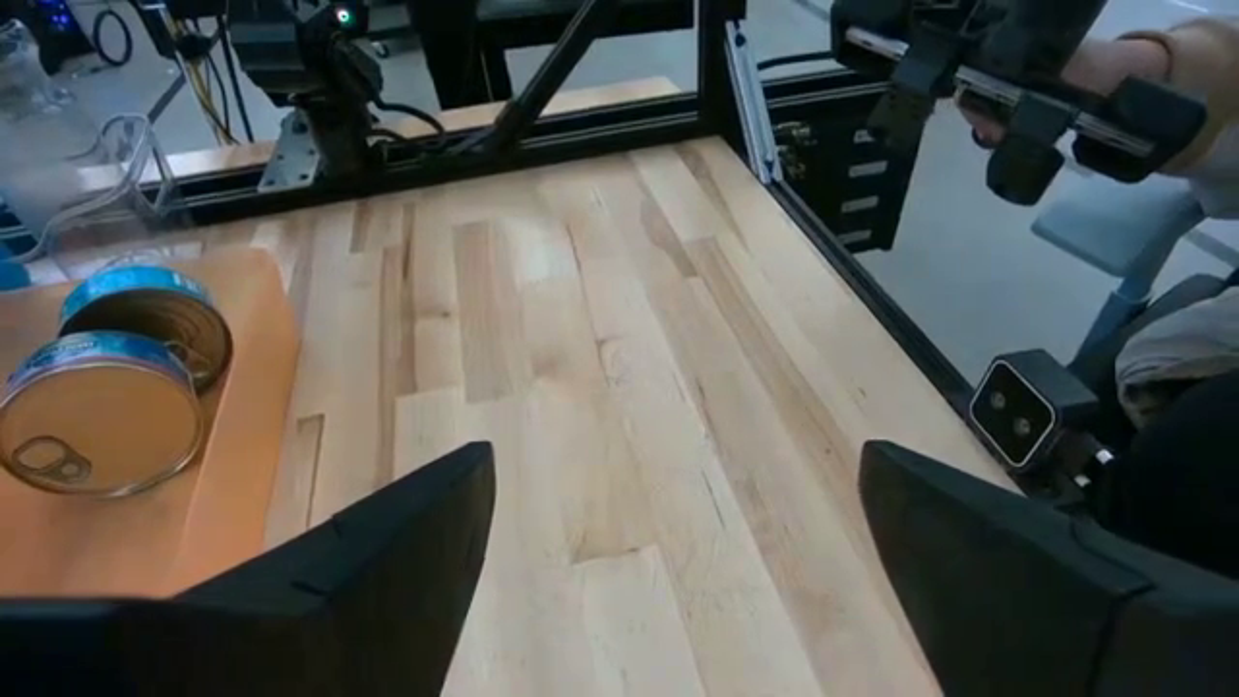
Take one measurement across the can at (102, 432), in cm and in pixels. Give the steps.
Physical size ≈ 9.0 cm
Edges: (102, 332), (102, 494)
Size in pixels = 494 - 332 = 162 px
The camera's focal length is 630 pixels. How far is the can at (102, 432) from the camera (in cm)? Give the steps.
Depth = focal length * physical size / size in pixels = 630 * 9.0 / 162 = 35.0 cm
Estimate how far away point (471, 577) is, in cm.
9.5
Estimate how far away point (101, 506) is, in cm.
34.6
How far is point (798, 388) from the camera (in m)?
0.377
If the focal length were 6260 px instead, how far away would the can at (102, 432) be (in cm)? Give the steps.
Depth = focal length * physical size / size in pixels = 6260 * 9.0 / 162 = 347.8 cm
